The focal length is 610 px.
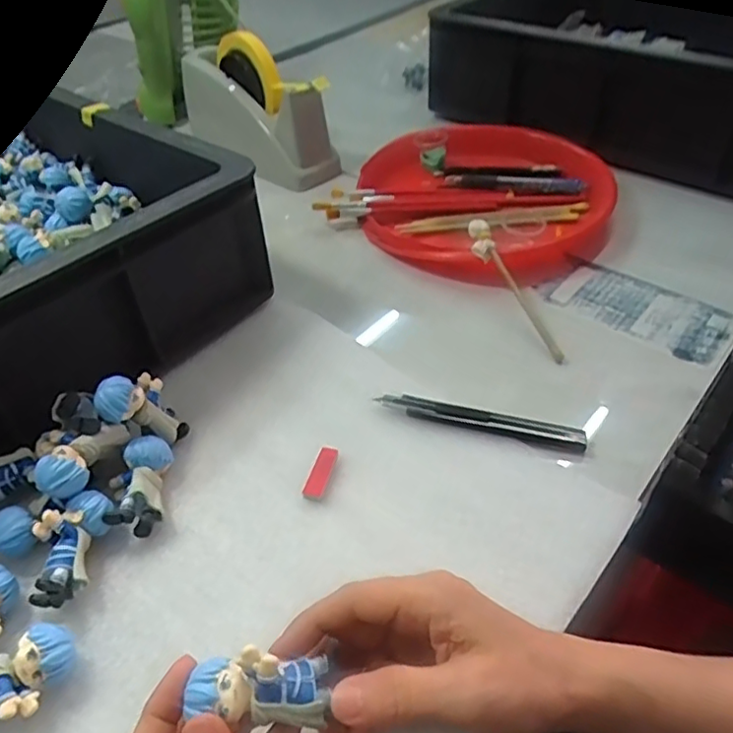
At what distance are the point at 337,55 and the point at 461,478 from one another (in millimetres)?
821

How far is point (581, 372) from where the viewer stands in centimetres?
44.7

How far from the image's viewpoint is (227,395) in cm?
43.5

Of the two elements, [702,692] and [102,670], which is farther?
[102,670]

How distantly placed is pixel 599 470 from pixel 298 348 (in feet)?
0.752

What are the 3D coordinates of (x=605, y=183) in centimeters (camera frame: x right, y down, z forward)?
(23.3, -17.8, 59.0)

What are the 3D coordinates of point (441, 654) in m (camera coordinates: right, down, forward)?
(0.031, 0.118, 0.248)

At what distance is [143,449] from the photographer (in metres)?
0.371

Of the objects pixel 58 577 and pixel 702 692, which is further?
pixel 58 577

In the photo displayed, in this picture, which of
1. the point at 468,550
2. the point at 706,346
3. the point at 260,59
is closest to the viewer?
the point at 468,550

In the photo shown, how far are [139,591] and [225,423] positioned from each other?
4.86 inches

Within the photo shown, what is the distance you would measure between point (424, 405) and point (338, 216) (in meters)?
0.270

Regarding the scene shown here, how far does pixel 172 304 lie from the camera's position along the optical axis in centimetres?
43.6

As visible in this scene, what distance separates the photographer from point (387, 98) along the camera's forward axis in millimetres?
945

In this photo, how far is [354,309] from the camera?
21.17 inches

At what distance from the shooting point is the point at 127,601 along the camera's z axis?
0.328 metres

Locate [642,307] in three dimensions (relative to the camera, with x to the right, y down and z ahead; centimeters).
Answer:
(22.8, -4.8, 49.8)

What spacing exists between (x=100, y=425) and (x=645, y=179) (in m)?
0.607

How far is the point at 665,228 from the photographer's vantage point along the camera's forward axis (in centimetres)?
60.6

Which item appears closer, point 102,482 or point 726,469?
point 102,482

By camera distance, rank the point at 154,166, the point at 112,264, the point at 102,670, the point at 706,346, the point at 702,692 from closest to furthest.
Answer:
the point at 702,692 < the point at 102,670 < the point at 112,264 < the point at 706,346 < the point at 154,166

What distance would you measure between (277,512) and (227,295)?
0.197 m

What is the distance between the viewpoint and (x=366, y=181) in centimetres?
63.7
